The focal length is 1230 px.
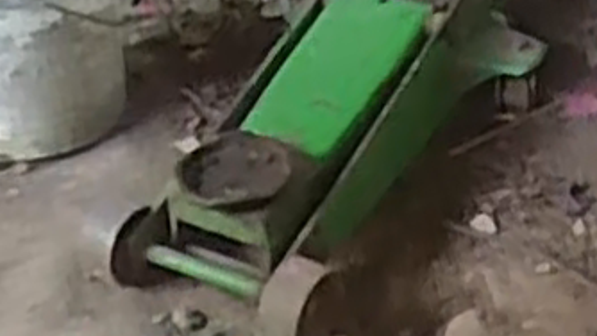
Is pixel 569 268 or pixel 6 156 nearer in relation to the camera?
pixel 569 268

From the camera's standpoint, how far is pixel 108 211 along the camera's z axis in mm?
1331

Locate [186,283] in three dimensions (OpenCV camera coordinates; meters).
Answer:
(-0.107, 0.111, 1.193)

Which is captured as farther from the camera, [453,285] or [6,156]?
[6,156]

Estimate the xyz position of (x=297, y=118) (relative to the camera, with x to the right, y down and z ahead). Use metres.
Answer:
(-0.001, -0.052, 1.299)

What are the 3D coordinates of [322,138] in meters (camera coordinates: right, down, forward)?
(0.026, -0.032, 1.313)

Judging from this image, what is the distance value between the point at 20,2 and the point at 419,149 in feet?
1.448

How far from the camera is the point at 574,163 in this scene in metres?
1.287

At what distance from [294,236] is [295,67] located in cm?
21.0

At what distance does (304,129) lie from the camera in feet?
4.261

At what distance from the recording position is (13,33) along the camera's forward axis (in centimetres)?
130.1

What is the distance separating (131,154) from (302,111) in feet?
0.707

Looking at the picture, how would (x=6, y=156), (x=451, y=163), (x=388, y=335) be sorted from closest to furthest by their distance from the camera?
(x=388, y=335), (x=451, y=163), (x=6, y=156)

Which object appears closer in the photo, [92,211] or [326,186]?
[326,186]

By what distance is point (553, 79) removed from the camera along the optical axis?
1.361 metres

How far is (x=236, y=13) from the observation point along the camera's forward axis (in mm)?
1609

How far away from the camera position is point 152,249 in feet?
3.857

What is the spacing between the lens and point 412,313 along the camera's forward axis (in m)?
1.167

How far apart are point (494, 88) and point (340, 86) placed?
0.167m

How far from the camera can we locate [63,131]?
1.450m

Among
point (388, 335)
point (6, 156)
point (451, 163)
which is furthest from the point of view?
point (6, 156)

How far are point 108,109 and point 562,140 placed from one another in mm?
539

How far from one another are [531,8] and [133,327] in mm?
577
